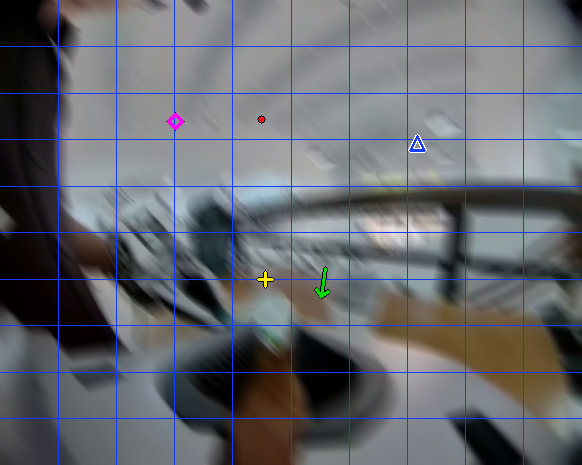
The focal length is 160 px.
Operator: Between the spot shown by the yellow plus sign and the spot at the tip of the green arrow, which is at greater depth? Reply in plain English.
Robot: The spot shown by the yellow plus sign is deeper.
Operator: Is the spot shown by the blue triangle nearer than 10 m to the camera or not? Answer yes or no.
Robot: yes
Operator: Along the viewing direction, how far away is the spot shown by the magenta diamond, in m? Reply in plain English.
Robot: Around 3.0 m.
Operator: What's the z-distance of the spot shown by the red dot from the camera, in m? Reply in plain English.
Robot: The spot shown by the red dot sits about 4.3 m away.
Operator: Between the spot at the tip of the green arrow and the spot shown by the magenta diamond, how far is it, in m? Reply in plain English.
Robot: About 4.8 m apart.
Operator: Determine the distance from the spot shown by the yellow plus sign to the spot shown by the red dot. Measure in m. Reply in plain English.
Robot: Around 5.1 m, point to point.
